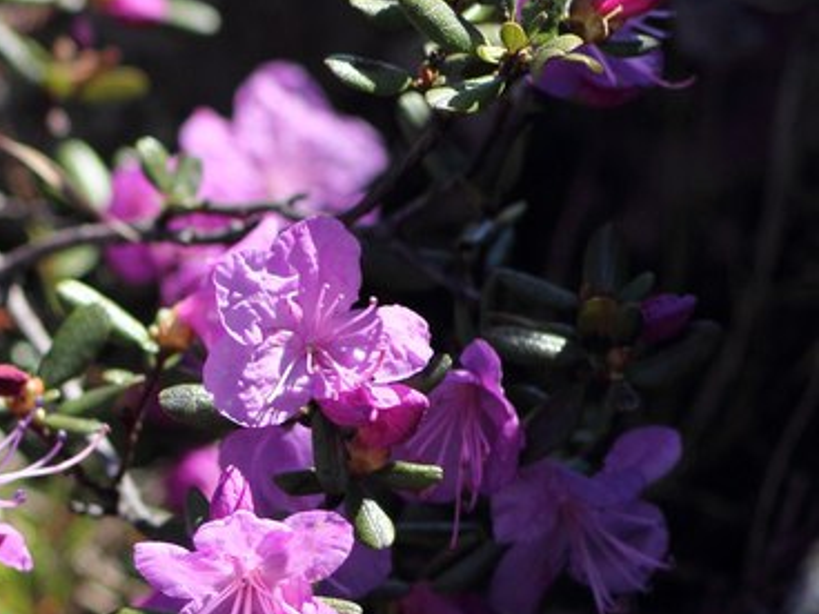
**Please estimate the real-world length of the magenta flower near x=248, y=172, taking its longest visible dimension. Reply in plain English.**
In real life, the magenta flower near x=248, y=172 is about 40 mm long.

